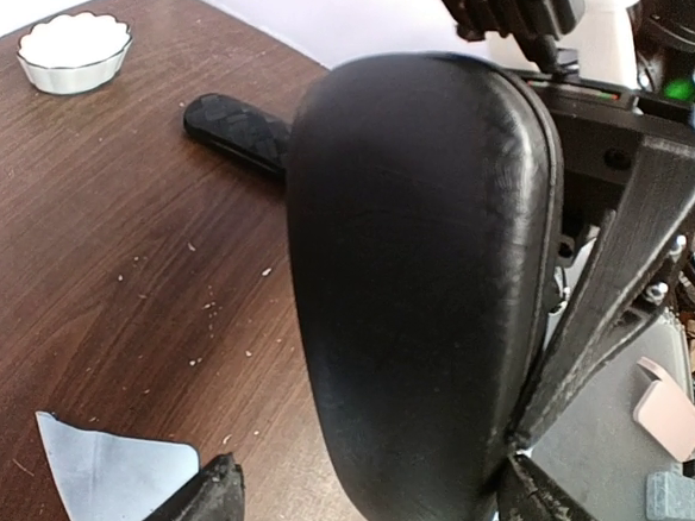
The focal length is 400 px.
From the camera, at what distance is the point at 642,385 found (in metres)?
0.478

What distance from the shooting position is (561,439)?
14.33 inches

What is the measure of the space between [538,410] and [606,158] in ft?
0.235

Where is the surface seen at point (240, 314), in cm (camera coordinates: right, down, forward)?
(-8.5, 4.3, 31.1)

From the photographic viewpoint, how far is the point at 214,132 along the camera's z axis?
37.0cm

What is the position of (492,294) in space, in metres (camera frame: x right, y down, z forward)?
(0.024, 0.006, 0.063)

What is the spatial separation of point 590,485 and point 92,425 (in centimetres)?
48.6

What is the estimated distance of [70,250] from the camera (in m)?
0.275

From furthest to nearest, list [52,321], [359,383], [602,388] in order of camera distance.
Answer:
[602,388] > [52,321] > [359,383]

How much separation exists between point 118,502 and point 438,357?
0.249 metres

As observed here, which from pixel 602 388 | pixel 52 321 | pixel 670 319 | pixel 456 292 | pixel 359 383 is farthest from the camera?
pixel 670 319

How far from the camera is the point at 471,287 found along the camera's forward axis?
64mm

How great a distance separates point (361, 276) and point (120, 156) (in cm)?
36.1

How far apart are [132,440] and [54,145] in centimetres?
28.9

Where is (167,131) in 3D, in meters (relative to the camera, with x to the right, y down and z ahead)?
(-0.191, -0.137, 0.381)

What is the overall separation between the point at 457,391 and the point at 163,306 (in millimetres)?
269

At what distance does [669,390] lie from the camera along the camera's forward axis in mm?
420

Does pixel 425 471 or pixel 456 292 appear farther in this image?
pixel 425 471

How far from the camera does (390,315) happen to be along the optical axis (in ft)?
0.254

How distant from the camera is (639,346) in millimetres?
532

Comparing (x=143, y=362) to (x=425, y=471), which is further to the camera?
(x=143, y=362)

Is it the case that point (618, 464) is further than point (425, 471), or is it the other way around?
point (618, 464)

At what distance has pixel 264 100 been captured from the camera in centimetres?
47.0
